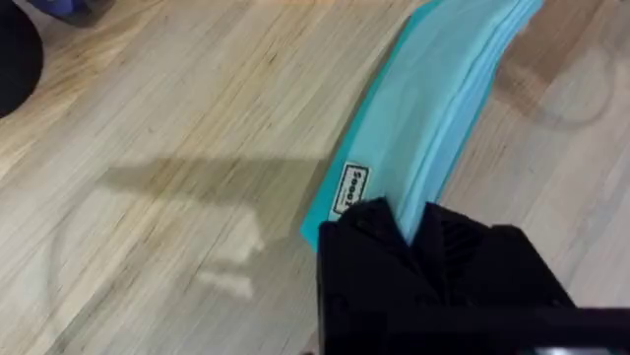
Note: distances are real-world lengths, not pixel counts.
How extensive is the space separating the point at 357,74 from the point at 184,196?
0.158 meters

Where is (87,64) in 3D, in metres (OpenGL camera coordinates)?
(-0.154, 0.079, -0.245)

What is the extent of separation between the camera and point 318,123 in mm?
270

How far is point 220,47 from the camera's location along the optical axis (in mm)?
261

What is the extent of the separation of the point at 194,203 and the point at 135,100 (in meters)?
0.082

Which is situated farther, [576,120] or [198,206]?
[576,120]

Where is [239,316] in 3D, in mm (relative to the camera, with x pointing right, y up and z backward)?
(-51, -94, -251)

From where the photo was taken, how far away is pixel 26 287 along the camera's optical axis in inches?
9.03

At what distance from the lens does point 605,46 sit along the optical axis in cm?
32.2

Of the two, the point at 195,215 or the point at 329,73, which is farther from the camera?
the point at 329,73

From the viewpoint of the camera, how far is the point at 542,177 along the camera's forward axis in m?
0.302

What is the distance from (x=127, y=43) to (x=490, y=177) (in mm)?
293

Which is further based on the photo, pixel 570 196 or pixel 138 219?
pixel 570 196

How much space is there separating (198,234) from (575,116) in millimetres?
328

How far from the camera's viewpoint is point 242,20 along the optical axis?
0.266 metres

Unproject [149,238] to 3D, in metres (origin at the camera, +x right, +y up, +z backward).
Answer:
(-0.111, -0.039, -0.244)

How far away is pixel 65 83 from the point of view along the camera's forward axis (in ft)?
0.792

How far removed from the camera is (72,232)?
0.775 ft

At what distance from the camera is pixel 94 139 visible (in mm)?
242

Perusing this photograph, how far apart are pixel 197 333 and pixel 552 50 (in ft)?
1.205

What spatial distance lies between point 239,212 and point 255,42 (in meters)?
0.126
